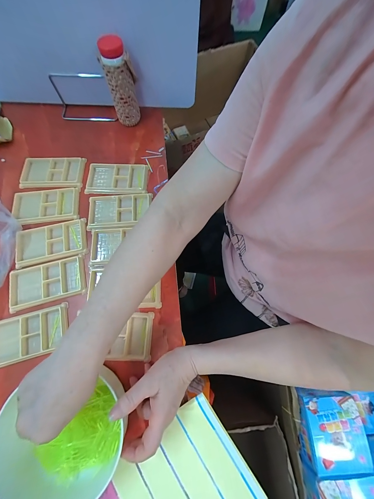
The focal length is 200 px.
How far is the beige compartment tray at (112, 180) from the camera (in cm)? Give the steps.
Opposite edges: (87, 178), (147, 178)
Real size: about 13.9 cm
Size in pixels = 147 - 87 = 60 px
Distance = focal length * real size / size in pixels = 200 * 13.9 / 60 = 46.3 cm
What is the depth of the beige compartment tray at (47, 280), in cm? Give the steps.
Opposite edges: (9, 293), (85, 275)
Real size: about 15.0 cm
Size in pixels = sqrt((85 - 9)^2 + (293 - 275)^2) = 78 px
Distance = focal length * real size / size in pixels = 200 * 15.0 / 78 = 38.5 cm
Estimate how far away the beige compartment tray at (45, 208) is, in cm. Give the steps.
Opposite edges: (11, 210), (79, 203)
Real size: about 14.6 cm
Size in pixels = sqrt((79 - 11)^2 + (210 - 203)^2) = 68 px
Distance = focal length * real size / size in pixels = 200 * 14.6 / 68 = 42.9 cm
